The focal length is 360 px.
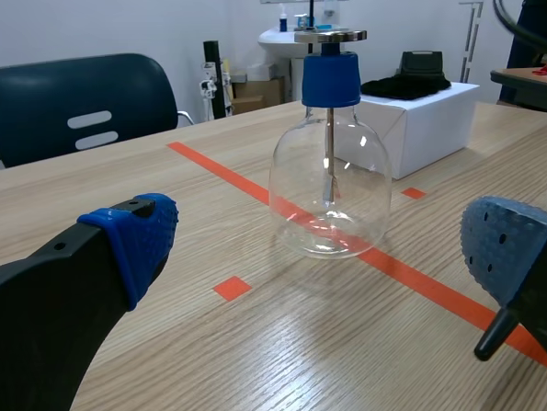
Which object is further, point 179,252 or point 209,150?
point 209,150

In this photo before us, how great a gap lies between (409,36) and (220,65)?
4.421 ft

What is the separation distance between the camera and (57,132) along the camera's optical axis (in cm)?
86.0

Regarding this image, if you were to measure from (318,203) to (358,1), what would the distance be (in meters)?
2.599

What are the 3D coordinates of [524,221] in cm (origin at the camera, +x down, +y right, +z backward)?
(0.4, 5.8, -8.1)

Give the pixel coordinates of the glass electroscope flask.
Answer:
[329,189]

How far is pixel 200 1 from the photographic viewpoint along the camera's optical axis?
2.131 m

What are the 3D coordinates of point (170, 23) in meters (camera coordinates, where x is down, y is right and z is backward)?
(-0.950, -0.536, -1.911)

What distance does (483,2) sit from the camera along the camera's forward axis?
85.46 inches

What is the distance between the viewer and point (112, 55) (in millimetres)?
944

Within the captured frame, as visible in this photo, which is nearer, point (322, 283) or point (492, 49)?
point (322, 283)

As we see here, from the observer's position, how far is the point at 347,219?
0.245 m

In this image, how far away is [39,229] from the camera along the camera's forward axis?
1.079 ft

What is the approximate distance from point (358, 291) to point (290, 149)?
0.107 meters

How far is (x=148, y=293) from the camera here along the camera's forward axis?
24.6 centimetres

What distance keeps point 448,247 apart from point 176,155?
0.348 metres

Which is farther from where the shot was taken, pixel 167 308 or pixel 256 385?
pixel 167 308

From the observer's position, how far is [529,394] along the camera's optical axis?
6.63 inches
